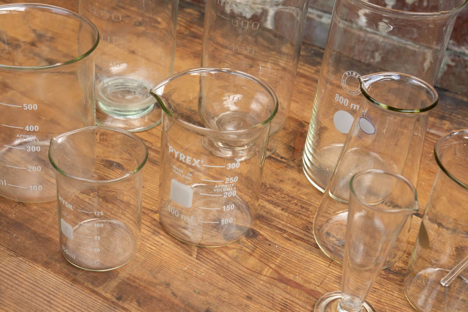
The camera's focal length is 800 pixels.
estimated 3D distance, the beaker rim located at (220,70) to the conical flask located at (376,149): 13.3 cm
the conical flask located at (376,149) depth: 57.2 cm
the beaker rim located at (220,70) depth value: 60.9 cm
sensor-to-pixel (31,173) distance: 61.6 cm
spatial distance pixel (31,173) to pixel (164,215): 10.9 cm
